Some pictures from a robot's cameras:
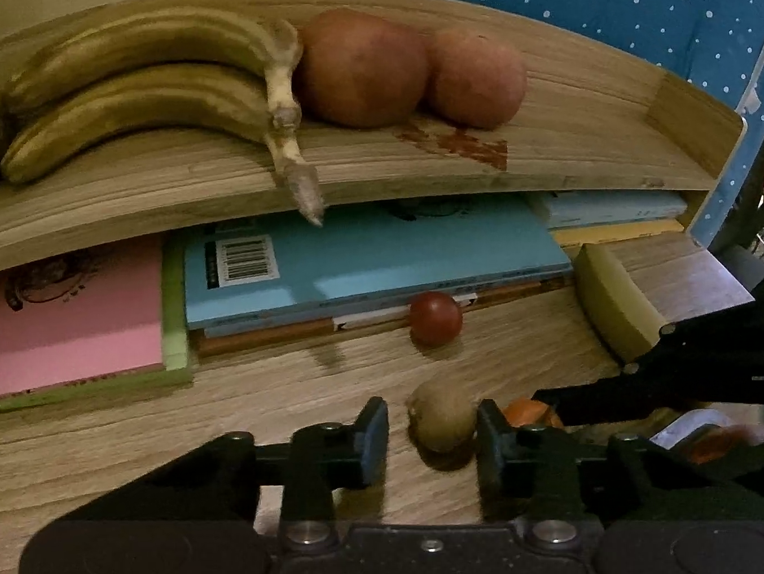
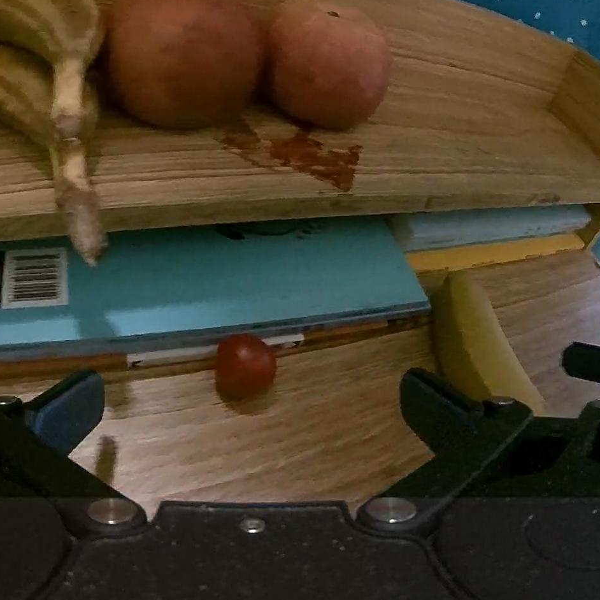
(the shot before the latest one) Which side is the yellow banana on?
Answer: Left
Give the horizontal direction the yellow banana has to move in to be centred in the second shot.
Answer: Right
